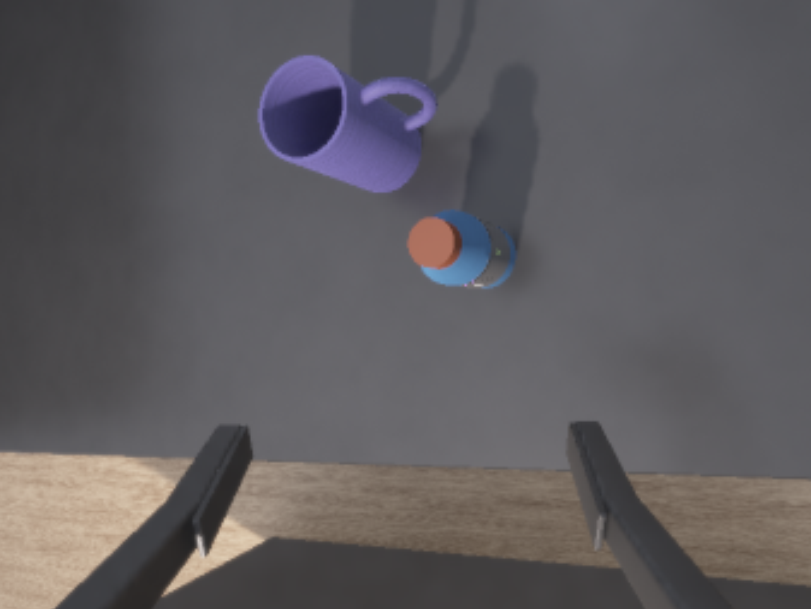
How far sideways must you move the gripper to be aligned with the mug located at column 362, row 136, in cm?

left by 4.4 cm

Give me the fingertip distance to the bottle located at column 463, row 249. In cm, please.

20.7 cm

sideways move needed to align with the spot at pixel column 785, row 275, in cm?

right by 22.2 cm

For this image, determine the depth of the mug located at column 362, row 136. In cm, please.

38.3 cm

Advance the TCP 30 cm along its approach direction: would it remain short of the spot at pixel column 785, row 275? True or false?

false

